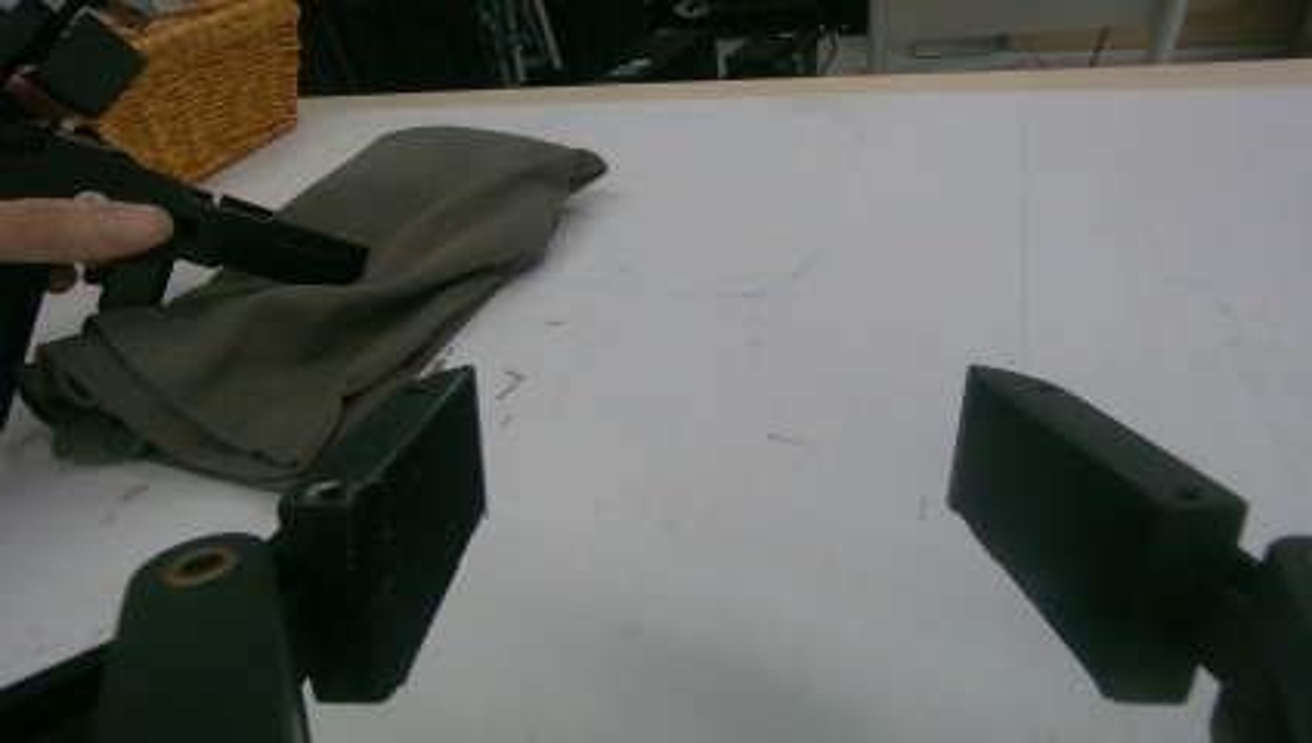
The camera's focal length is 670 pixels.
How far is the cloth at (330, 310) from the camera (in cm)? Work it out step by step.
Physical span ≈ 23.5 cm
Edge pixels: (87, 460), (591, 152)
Apparent span = √((591 − 87)² + (460 − 152)²) = 591 px
Depth = focal length × physical span ÷ apparent span = 670 × 23.5 ÷ 591 = 26.6 cm
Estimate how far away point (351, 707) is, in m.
0.154
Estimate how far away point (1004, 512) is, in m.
0.090
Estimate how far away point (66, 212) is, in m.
0.209
